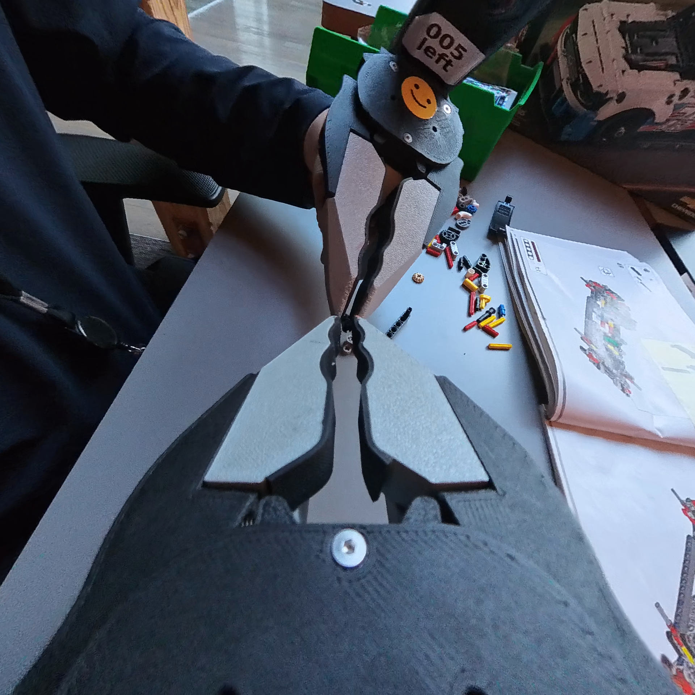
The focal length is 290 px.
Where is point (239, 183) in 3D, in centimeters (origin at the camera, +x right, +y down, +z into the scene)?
(-10.9, -16.5, 29.3)

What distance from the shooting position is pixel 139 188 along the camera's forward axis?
1.129 ft

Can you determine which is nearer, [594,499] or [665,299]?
[594,499]

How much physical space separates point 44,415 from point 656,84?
2.638 ft

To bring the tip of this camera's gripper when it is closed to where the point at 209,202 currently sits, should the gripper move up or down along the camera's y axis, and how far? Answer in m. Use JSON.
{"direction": "up", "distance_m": 0.168}

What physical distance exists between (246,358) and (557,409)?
0.837 ft

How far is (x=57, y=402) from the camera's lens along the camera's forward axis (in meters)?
0.207

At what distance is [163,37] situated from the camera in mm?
253

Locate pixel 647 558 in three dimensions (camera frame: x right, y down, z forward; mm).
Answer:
(206, 145, 200)

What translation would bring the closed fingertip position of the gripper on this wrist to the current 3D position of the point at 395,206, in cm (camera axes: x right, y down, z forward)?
(2.7, -6.6, 1.2)

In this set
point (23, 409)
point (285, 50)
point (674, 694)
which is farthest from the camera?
point (285, 50)

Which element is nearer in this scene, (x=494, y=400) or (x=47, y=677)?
(x=47, y=677)

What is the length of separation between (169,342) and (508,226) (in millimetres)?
399

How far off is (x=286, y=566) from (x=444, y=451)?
0.042 meters

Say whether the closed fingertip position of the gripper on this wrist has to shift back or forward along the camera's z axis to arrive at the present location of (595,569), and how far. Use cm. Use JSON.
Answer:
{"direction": "back", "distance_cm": 10.2}

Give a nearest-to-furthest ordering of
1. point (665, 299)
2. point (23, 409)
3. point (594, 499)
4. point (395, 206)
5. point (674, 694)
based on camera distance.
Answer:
point (674, 694), point (395, 206), point (23, 409), point (594, 499), point (665, 299)

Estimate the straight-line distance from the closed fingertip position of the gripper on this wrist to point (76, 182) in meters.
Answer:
0.244

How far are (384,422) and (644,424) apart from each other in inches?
11.22

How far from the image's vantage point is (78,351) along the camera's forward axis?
0.221m

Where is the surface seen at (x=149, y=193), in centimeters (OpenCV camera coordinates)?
(-23.8, -18.5, 35.0)

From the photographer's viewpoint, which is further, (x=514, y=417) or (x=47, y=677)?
(x=514, y=417)

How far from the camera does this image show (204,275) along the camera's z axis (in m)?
0.274

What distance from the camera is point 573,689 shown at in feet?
0.120

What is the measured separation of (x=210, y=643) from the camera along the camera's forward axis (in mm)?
40

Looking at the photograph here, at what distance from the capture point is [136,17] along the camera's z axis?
250 mm

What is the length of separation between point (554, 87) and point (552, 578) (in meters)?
0.710

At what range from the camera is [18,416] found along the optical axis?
190 millimetres
